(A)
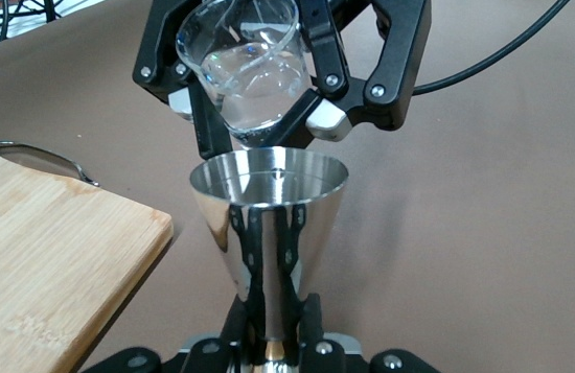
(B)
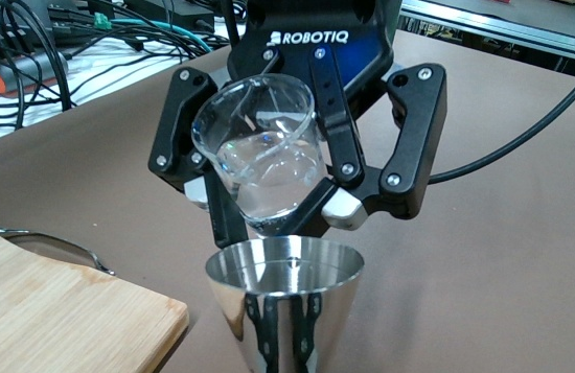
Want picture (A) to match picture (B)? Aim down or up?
Up

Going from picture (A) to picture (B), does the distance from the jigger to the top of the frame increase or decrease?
Increase

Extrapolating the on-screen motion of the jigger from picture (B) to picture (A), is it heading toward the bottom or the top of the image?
The top

